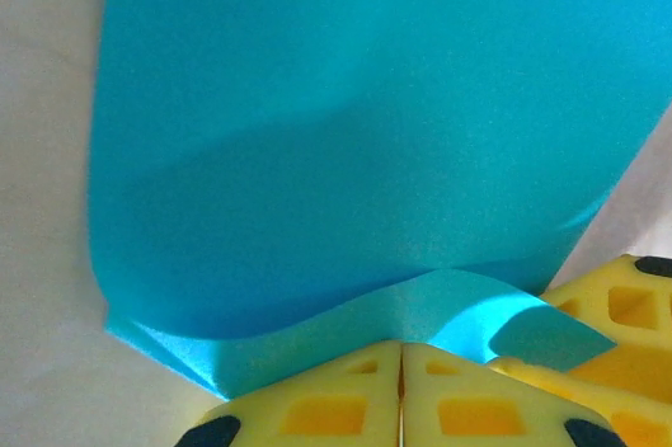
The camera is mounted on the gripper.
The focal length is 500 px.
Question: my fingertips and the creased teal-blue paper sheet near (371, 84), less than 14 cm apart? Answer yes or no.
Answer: Yes

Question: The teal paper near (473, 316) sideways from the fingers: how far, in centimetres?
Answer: 1.4 cm to the right

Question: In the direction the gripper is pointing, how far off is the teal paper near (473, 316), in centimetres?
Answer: Roughly 0.8 cm

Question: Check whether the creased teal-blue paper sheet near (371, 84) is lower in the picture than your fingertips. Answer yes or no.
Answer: No

